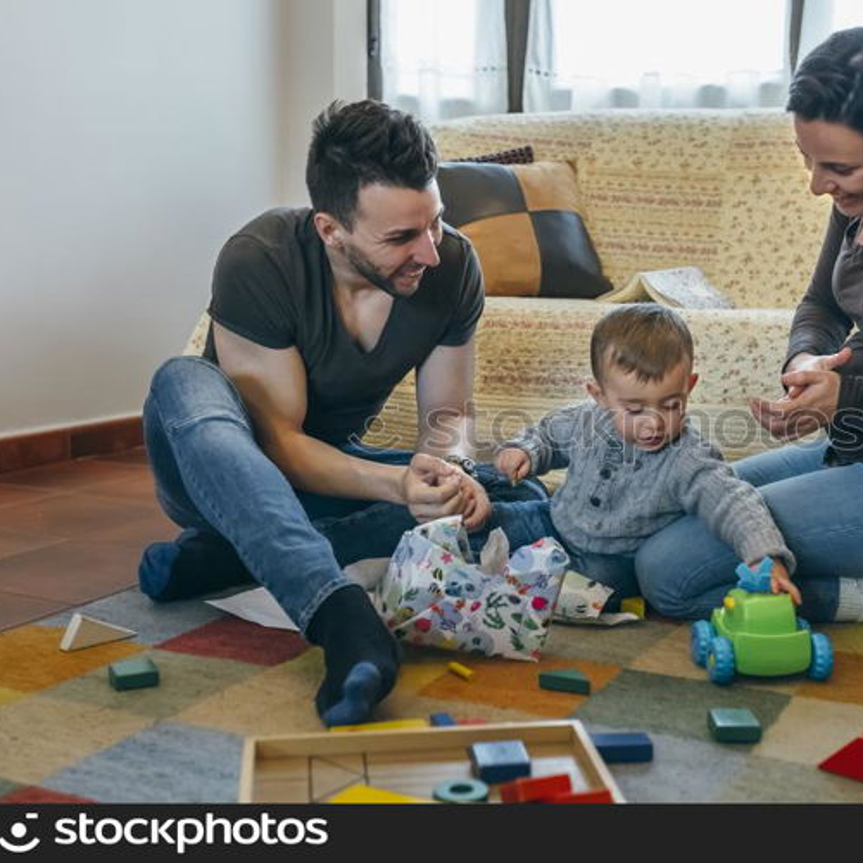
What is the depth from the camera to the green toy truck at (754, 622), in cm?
150.1
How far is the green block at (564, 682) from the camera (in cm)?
144.8
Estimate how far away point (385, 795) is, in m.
1.005
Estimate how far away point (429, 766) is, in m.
1.084
